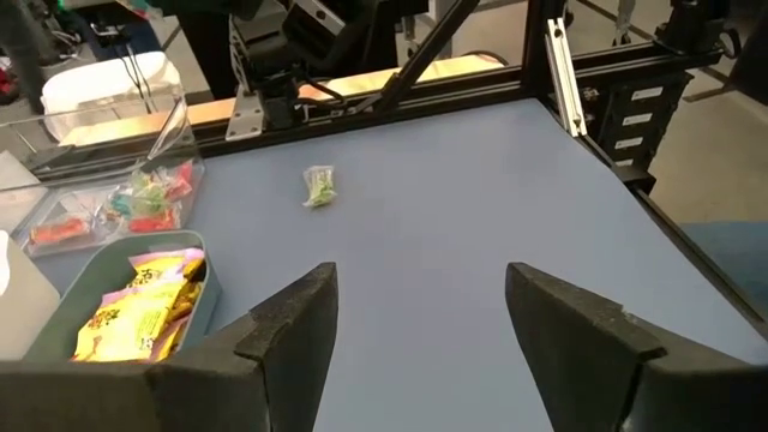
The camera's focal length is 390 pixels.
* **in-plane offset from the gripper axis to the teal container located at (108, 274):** 261 millimetres left, 108 millimetres down
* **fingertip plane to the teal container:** 211 millimetres
